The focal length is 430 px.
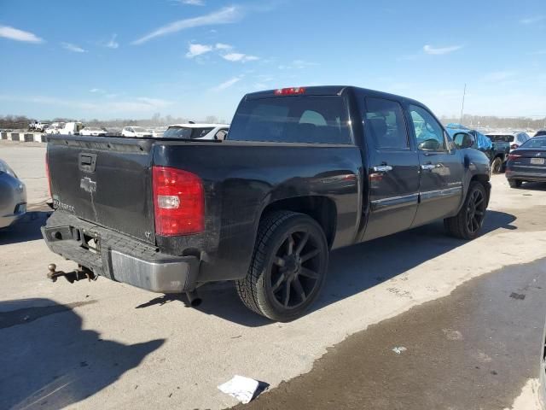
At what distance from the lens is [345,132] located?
4.05 metres

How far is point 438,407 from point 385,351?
656 mm

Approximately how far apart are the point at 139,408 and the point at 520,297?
3.66 metres

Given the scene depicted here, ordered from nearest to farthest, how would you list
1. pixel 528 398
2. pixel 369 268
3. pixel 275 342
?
pixel 528 398 → pixel 275 342 → pixel 369 268

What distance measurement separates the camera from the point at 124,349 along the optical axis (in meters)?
3.03

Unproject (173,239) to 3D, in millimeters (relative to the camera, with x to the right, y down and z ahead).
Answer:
(-621, 216, 2664)

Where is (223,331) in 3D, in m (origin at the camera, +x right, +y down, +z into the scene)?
(-0.39, 0.99, 3.35)

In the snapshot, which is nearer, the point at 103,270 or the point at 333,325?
the point at 103,270

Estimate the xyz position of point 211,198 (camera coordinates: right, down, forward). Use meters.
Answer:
(-0.39, -0.04, 2.69)

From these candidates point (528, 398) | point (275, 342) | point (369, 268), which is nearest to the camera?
point (528, 398)

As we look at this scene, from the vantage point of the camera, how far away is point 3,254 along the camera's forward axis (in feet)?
16.9

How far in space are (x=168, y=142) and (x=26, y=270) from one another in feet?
9.58

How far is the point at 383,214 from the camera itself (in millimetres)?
4250

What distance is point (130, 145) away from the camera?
2754 mm

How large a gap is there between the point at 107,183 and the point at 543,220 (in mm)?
8008

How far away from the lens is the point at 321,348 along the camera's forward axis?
3139 mm

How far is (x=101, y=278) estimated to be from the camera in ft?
14.3

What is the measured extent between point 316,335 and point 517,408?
4.53 feet

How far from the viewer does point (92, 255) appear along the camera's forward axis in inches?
123

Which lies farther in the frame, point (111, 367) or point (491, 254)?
point (491, 254)

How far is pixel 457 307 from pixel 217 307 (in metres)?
2.21

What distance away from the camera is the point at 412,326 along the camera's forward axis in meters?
3.52
